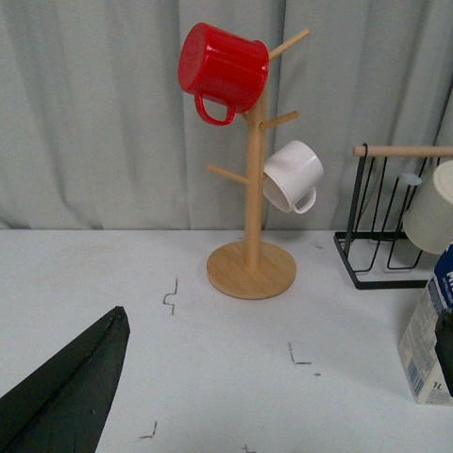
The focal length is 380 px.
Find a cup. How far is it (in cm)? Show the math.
Position in the image: (293, 169)
Edge pixels: (270, 201), (316, 155)
Span in pixels = √((316 − 270)² + (201 − 155)²) = 65 px
True span ≈ 8.6 cm
Depth = focal length × true span / span in pixels = 380 × 8.6 / 65 = 50.3 cm
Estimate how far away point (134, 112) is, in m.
0.493
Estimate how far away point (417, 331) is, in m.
0.373
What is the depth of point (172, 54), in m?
0.459
